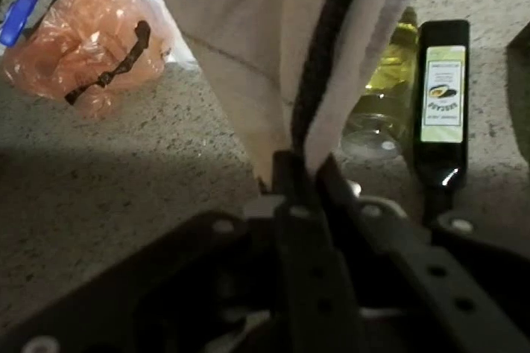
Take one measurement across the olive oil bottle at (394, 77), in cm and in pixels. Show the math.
Real span ~ 18.6 cm
Endpoints: (367, 159), (415, 15)
Span in the image = sqrt((415 - 367)**2 + (159 - 15)**2) = 152 px
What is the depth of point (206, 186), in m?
0.724
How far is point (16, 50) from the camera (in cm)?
82.5
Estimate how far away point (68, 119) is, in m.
0.879
